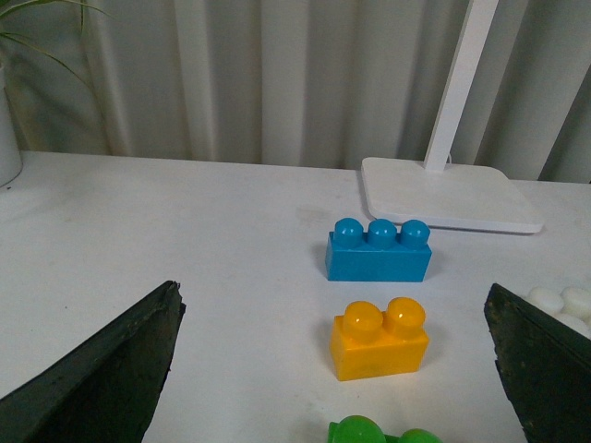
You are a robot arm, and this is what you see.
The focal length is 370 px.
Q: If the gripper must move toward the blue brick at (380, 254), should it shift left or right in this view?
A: Right
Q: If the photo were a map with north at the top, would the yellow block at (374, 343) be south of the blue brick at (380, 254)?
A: Yes
